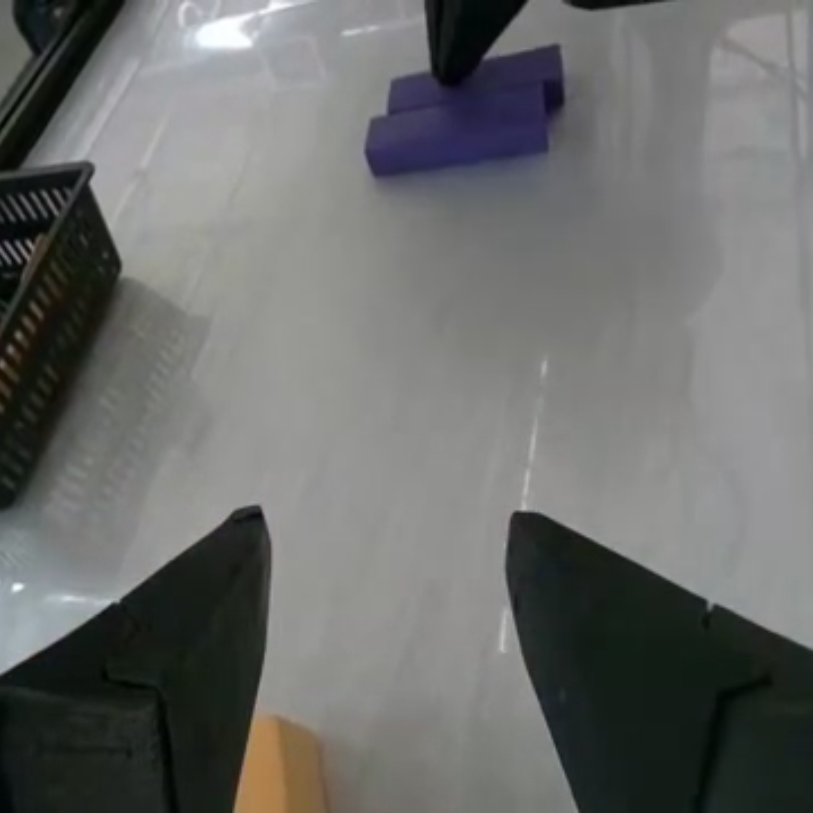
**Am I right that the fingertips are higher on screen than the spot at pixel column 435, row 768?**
Yes

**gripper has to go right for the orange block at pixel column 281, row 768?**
No

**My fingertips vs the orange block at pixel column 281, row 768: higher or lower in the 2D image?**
Higher

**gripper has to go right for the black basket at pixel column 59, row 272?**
No

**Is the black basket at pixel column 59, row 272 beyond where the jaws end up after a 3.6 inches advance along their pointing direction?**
Yes

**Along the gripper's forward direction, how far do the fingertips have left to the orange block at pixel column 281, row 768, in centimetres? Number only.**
4.3

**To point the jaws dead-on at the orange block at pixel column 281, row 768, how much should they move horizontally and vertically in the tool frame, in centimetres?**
left: 2.1, down: 8.9

